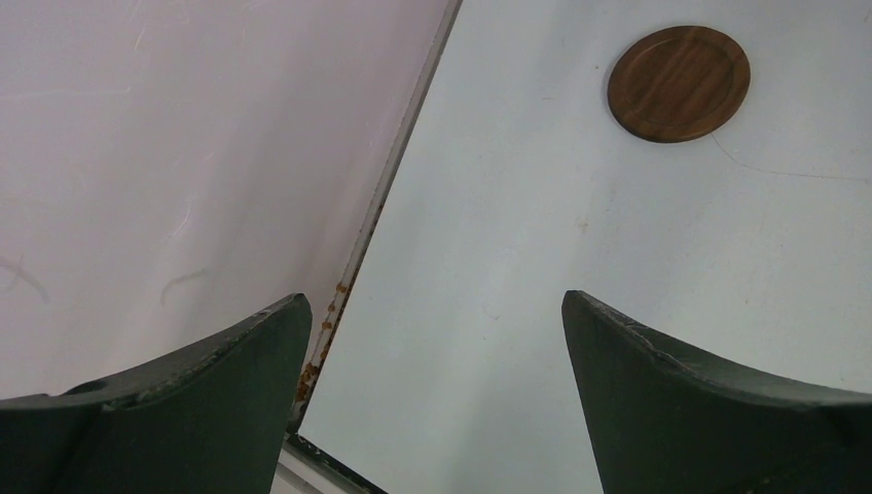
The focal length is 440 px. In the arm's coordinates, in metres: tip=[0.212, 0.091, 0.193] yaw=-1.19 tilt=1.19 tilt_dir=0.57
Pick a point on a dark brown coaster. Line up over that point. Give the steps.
Dark brown coaster: at (680, 81)
Where the gripper would land: (547, 340)
Offset right in the image ≈ 0.107 m
Offset up in the image ≈ 0.174 m
Image right, in the arm's axes = (cos(yaw), sin(yaw)) = (cos(-1.19), sin(-1.19)) = (0.372, -0.928)
Image up, in the arm's axes = (-sin(yaw), cos(yaw)) = (0.928, 0.372)
Move = offset right · image right + offset up · image up = 0.107 · (0.372, -0.928) + 0.174 · (0.928, 0.372) = (0.201, -0.035) m
Goal = tip + move = (0.212, 0.091) + (0.201, -0.035) = (0.413, 0.056) m
Length of the move = √(0.201² + (-0.035)²) = 0.204 m
Lined up already (within 0.02 m)? 0.204 ≥ 0.02, so no
